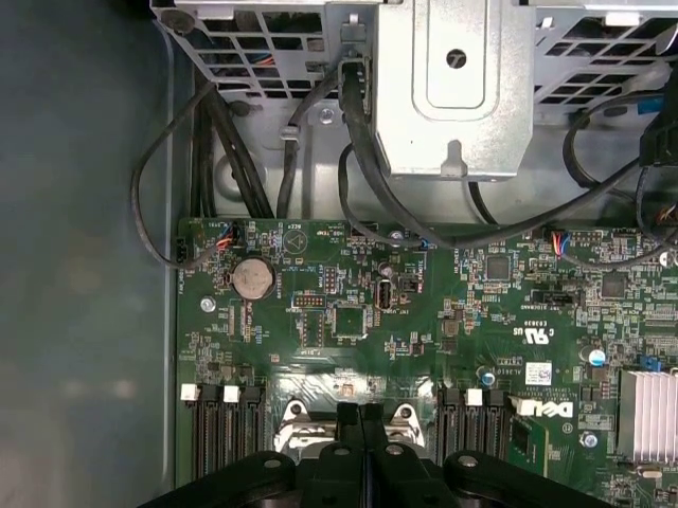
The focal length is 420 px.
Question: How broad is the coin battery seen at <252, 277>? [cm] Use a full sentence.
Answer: In reality, the coin battery seen at <252, 277> is 2.1cm wide.

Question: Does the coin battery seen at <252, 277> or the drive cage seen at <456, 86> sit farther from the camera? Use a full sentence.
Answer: Ranking the coin battery seen at <252, 277> and the drive cage seen at <456, 86> by depth, the farther comes out as the coin battery.

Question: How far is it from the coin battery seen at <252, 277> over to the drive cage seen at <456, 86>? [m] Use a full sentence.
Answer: The actual distance between the coin battery seen at <252, 277> and the drive cage seen at <456, 86> is close to 0.127m.

